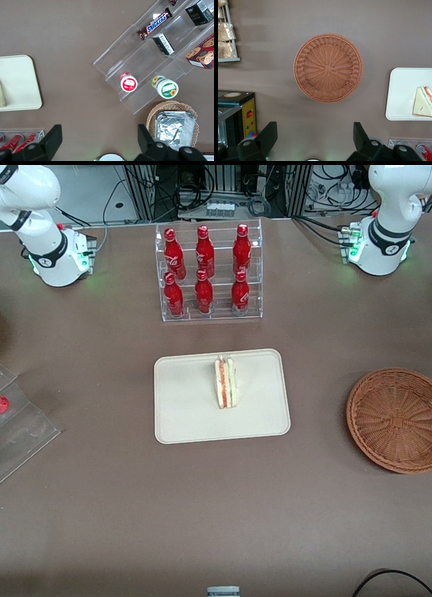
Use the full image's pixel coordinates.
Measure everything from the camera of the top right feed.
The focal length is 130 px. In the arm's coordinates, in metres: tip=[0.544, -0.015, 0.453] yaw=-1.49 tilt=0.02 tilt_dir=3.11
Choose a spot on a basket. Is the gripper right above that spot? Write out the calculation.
Basket: pixel (328, 67)
Spot straight below the gripper: (322, 76)
Offset right in the image ≈ 0.025 m
Offset up in the image ≈ 0.041 m
Image right, in the arm's axes = (cos(yaw), sin(yaw)) = (cos(-1.49), sin(-1.49)) = (0.081, -0.997)
Image up, in the arm's axes = (-sin(yaw), cos(yaw)) = (0.997, 0.081)
Move = offset right × image right + offset up × image up = 0.025 × (0.081, -0.997) + 0.041 × (0.997, 0.081) = (0.043, -0.022) m
New position = tip + move = (0.544, -0.015) + (0.043, -0.022) = (0.587, -0.037) m
Distance to move = √(0.043² + (-0.022)²) = 0.048 m
Lined up (within 0.02 m)? 0.048 ≥ 0.02, so no
